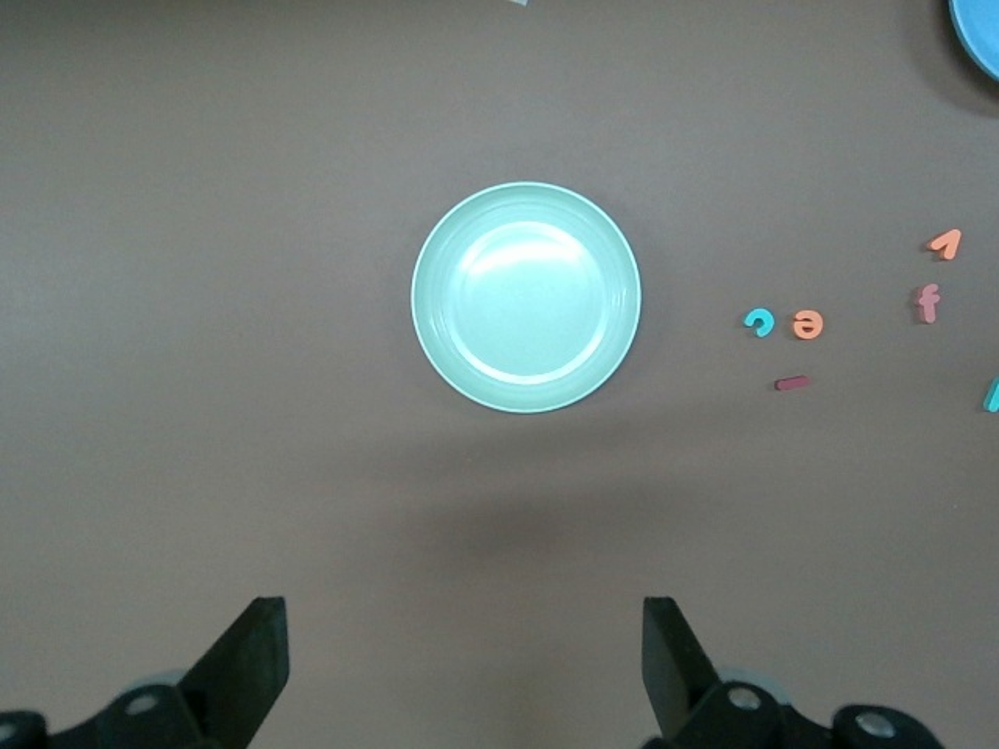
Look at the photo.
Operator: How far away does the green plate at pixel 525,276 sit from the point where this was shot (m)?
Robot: 0.535m
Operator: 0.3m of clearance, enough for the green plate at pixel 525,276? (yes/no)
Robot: yes
